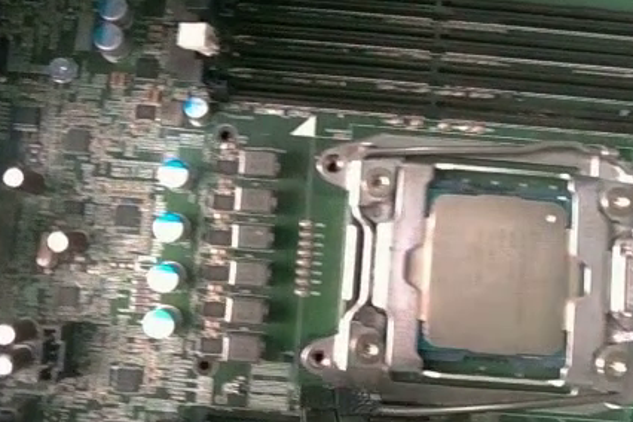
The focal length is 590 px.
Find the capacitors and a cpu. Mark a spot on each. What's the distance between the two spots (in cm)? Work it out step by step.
Capacitors: at (168, 222), depth ~ 16.3 cm
Cpu: at (495, 274), depth ~ 16.5 cm
Gap in the image plane ~ 9.2 cm
Depth gap = 16.5 - 16.3 = 0.2 cm
Distance = sqrt(gap in the image plane**2 + depth gap**2) = sqrt(9.2**2 + 0.2**2) = 9.2 cm
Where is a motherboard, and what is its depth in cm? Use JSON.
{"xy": [89, 268], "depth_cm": 17.0}
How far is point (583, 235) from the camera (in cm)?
16.7
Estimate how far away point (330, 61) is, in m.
0.176
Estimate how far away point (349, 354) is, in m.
0.164
